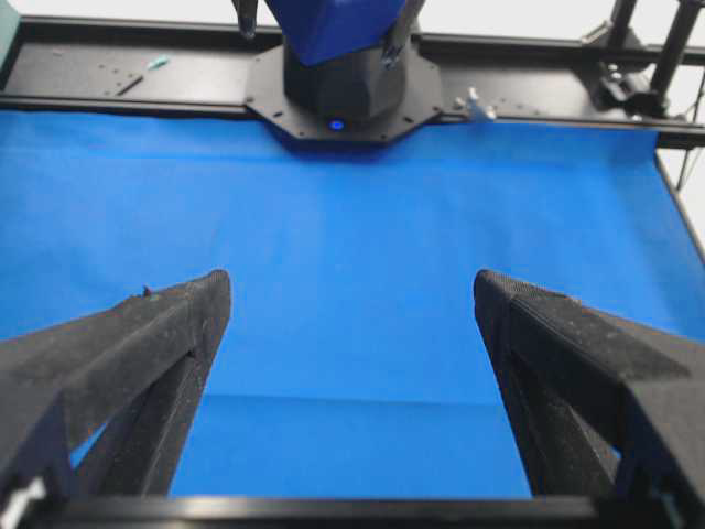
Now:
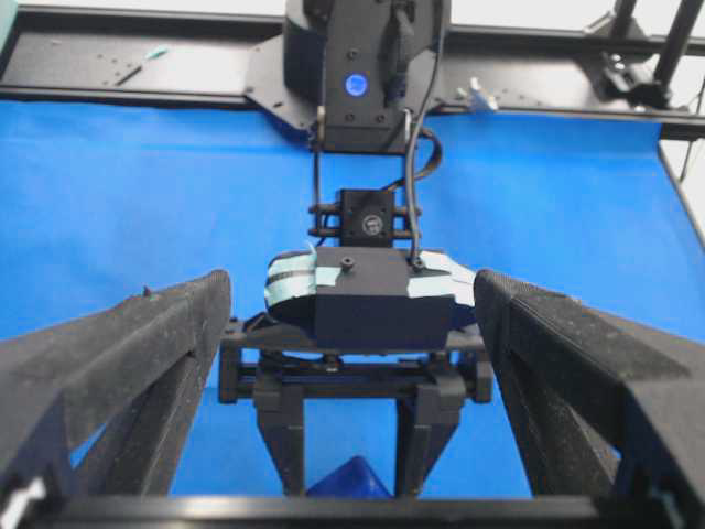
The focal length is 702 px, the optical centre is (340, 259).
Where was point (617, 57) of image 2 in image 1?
[614, 67]
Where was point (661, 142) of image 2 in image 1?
[658, 151]
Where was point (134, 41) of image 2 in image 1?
[136, 51]
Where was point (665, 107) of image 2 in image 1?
[662, 116]
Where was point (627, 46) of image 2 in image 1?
[624, 56]
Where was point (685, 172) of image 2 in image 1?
[682, 181]
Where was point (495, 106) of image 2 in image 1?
[493, 115]
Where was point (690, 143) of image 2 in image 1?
[686, 152]
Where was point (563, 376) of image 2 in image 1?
on the gripper
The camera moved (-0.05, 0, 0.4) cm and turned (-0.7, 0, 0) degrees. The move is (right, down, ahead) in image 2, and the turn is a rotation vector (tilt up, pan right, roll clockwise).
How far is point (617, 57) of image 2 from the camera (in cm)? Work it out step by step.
In image 1: (614, 67)
Lens distortion: small
With the camera's turn undone = (614, 67) rotated by (0.7, 0, 0) degrees = (615, 58)
Shift in x = 615 - 617 = -2 px, too small to triangulate
Estimated depth ≈ 80.0 cm
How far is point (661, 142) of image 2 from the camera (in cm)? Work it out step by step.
In image 1: (658, 151)
Lens distortion: small
With the camera's turn undone = (658, 151) rotated by (0.7, 0, 0) degrees = (659, 142)
Shift in x = 659 - 661 = -2 px, too small to triangulate
Estimated depth ≈ 70.1 cm
